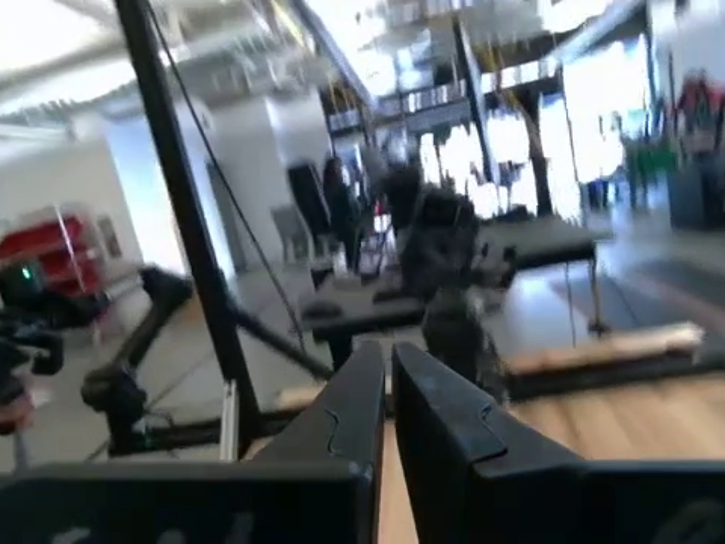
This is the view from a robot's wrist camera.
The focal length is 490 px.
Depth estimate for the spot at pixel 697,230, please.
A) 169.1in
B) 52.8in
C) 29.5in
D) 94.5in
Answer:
A) 169.1in
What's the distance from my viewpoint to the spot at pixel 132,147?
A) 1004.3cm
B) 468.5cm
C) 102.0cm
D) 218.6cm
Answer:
B) 468.5cm
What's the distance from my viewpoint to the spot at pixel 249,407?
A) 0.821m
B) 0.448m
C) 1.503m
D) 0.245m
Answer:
A) 0.821m
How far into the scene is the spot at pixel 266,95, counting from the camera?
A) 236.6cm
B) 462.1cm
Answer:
B) 462.1cm
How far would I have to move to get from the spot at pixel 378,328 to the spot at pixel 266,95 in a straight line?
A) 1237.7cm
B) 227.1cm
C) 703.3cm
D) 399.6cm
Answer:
D) 399.6cm
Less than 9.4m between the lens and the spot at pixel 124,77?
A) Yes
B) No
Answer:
A) Yes
